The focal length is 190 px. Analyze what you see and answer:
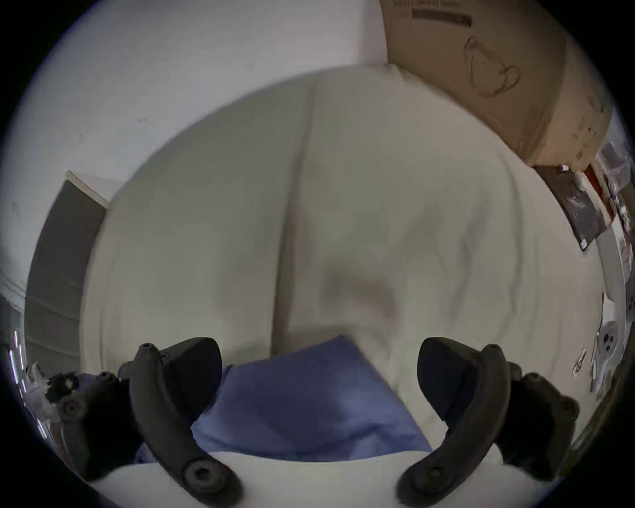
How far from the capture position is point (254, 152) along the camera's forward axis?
24.0 cm

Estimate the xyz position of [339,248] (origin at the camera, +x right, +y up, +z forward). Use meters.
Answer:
(0.018, 0.005, 0.155)

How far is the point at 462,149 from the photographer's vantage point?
174mm

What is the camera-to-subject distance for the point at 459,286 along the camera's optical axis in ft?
0.401

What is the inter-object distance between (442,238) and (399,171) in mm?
86

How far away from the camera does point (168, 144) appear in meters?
0.424

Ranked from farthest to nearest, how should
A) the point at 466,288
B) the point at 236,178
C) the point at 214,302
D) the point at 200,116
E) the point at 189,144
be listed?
1. the point at 200,116
2. the point at 189,144
3. the point at 236,178
4. the point at 214,302
5. the point at 466,288

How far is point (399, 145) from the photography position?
0.191 metres

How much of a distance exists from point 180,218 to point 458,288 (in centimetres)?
33.7

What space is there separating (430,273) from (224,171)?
0.942 feet

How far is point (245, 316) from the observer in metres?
0.148

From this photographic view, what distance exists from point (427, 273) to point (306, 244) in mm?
105

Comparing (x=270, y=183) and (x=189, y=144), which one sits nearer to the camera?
(x=270, y=183)

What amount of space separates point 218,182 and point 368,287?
0.240 m

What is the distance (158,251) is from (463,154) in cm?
43.8

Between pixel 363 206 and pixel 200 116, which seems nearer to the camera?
pixel 363 206

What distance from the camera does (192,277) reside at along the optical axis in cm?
17.6

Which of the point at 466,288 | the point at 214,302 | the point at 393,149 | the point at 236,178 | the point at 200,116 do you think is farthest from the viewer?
the point at 200,116

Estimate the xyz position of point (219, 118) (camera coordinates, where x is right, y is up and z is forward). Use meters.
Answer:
(-0.257, 0.357, 0.363)

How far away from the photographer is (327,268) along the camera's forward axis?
0.493 feet

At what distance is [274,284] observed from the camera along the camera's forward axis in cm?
15.4

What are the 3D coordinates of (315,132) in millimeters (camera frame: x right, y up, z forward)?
(-3, 173, 230)
